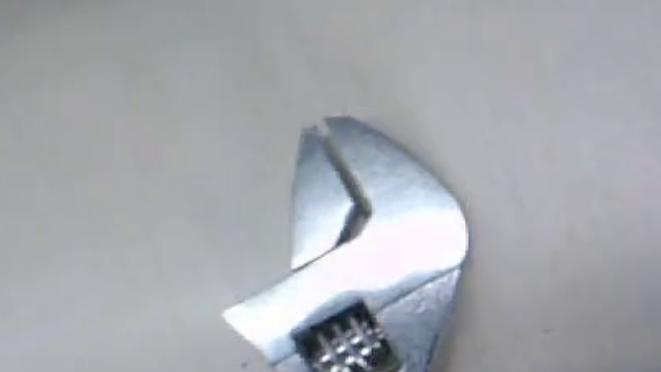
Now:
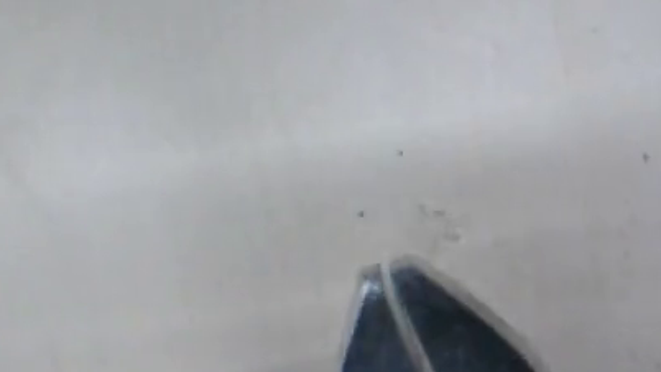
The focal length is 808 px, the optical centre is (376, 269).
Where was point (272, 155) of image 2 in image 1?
[168, 316]
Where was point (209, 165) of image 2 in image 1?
[114, 329]
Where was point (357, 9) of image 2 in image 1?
[233, 183]
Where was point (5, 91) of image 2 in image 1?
out of view
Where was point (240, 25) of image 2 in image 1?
[135, 206]
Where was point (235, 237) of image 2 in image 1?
out of view
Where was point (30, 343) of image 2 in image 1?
out of view
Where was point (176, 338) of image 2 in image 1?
out of view
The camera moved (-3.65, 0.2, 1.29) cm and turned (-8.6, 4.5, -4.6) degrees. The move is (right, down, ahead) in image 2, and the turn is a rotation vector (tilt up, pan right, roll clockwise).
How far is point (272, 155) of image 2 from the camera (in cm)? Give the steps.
Match in image 1: (168, 316)
Lens distortion: small
With the camera's turn undone = (168, 316) rotated by (8.6, -4.5, 4.6) degrees = (99, 174)
Parallax in x = 99 - 272 = -173 px
Pixels from centre = 99 - 376 = -277 px
Depth = (focal length · move right - pixels from centre · move ahead) / parallax = (808 · (-3.65) - (-277) · 1.29) / (-173) = (-2949.2 - (-357.33)) / (-173) = -2591.87 / (-173) = 15.0 cm
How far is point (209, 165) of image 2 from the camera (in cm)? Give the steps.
Match in image 1: (114, 329)
Lens distortion: small
With the camera's turn undone = (114, 329) rotated by (8.6, -4.5, 4.6) degrees = (42, 183)
Parallax in x = 42 - 209 = -167 px
Pixels from centre = 42 - 376 = -334 px
Depth = (focal length · move right - pixels from centre · move ahead) / parallax = (808 · (-3.65) - (-334) · 1.29) / (-167) = (-2949.2 - (-430.86)) / (-167) = -2518.34 / (-167) = 15.1 cm
